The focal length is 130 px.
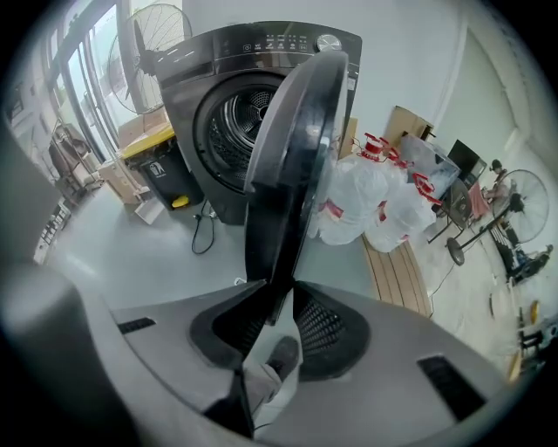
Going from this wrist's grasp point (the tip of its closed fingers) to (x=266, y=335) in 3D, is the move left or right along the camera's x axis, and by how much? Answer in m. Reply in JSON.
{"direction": "left", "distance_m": 0.058}

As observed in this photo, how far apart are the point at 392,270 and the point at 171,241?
148.8 centimetres

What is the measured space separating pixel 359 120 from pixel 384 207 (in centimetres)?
84.7

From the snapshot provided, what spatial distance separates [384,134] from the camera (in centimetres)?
100.2

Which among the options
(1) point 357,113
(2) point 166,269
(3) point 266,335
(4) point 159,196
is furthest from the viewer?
(1) point 357,113

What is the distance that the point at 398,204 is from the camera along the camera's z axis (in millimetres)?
585

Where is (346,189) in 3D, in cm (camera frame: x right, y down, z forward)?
(25.7, -11.2, 48.3)

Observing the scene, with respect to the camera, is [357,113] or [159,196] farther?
[357,113]

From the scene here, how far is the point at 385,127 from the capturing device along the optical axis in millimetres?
932

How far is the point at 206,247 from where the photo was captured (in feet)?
2.326

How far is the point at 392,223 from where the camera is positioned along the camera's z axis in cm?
63.4

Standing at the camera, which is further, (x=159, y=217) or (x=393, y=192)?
(x=159, y=217)

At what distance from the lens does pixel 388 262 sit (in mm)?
743

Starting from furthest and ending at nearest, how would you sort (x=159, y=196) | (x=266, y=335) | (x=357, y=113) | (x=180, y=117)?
(x=357, y=113) > (x=159, y=196) > (x=266, y=335) > (x=180, y=117)

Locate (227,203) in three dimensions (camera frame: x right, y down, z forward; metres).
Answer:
(-0.277, -0.075, 0.649)

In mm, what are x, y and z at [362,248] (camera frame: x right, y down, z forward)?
(493, 182, 722)

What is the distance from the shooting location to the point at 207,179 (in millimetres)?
526

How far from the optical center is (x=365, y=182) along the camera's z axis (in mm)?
433

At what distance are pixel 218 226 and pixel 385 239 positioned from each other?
107.9 cm

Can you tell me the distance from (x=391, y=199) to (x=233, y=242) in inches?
38.24

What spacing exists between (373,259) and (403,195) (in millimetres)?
450

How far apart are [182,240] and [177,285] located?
28.5 centimetres

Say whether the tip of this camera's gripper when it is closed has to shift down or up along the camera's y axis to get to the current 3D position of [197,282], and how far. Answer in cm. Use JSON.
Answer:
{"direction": "down", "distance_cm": 28.2}

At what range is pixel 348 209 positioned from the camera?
537mm

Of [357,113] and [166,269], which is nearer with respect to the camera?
[166,269]

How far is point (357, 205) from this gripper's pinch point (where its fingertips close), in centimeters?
51.2

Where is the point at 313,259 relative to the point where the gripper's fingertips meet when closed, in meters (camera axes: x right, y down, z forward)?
(0.180, 0.168, 0.576)
